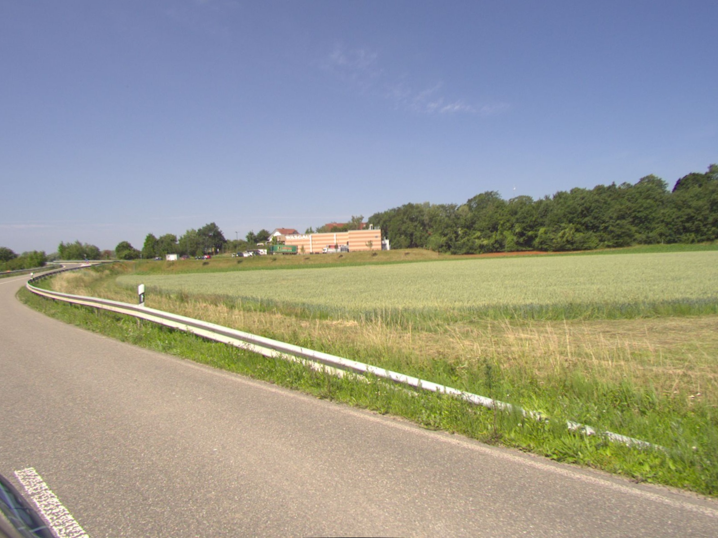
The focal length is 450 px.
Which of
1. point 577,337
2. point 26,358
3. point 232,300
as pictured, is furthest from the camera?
point 232,300

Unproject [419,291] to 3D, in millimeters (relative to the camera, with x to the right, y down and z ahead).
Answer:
(3162, 1158, 23350)

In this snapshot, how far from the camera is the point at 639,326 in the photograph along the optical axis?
14902 millimetres

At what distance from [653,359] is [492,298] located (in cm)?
820

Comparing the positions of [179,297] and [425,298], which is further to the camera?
[179,297]

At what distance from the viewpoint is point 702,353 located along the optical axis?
34.2ft

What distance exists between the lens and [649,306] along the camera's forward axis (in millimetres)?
17170

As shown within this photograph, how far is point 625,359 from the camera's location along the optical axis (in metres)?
9.94

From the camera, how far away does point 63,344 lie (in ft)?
33.2

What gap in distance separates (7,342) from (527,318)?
15.4m

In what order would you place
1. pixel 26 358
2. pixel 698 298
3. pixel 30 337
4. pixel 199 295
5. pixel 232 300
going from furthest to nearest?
pixel 199 295 > pixel 232 300 > pixel 698 298 > pixel 30 337 > pixel 26 358

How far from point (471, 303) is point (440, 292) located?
3825 mm

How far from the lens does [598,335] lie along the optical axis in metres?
13.4

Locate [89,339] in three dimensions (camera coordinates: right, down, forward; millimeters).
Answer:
(-6609, 1681, 10979)

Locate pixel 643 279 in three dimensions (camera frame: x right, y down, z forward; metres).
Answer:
(15.47, 0.56, 24.42)

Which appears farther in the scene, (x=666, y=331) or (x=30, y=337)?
(x=666, y=331)

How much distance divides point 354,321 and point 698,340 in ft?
34.1

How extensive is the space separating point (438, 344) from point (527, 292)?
29.6ft

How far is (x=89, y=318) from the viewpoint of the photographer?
45.7 ft

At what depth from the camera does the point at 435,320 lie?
625 inches

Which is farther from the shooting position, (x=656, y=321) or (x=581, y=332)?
(x=656, y=321)

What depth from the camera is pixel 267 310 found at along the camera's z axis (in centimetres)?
2057

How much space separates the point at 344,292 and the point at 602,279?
1485cm
